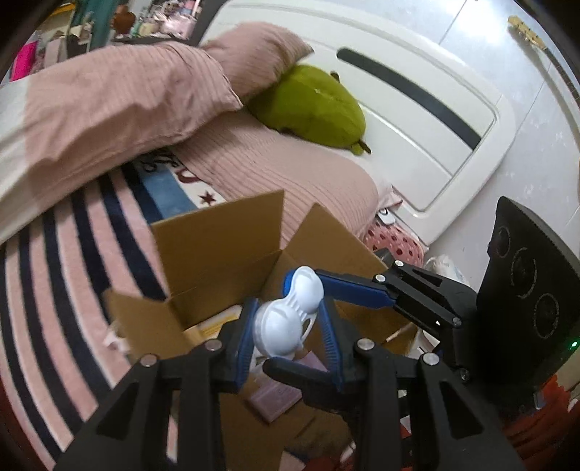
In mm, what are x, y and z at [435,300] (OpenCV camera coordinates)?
(99, 37, 123)

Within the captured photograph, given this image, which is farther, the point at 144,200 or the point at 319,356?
the point at 144,200

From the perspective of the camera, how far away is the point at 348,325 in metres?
0.091

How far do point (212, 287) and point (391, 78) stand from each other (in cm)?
71.6

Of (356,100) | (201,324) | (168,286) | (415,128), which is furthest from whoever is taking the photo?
(356,100)

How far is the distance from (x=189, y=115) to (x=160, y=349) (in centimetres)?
40.4

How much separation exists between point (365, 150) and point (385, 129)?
0.111 metres

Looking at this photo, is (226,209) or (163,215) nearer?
(226,209)

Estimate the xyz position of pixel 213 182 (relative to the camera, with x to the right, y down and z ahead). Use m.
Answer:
(-0.152, -0.127, 0.418)

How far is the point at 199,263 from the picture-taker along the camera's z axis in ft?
0.566

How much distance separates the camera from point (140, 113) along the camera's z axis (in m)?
0.270

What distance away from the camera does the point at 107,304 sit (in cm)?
20.9

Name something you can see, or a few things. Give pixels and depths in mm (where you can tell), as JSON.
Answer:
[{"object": "open cardboard box", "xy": [225, 254], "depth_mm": 191}, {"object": "white headboard", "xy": [435, 120], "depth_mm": 456}, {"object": "pink pillow", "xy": [254, 54]}, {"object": "green plush", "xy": [315, 105], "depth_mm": 470}]

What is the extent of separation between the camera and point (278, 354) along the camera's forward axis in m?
0.097

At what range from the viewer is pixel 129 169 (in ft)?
1.219

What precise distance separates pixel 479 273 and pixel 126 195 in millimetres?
1088

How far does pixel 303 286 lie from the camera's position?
0.111 m

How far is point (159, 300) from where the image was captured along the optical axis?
0.828 ft
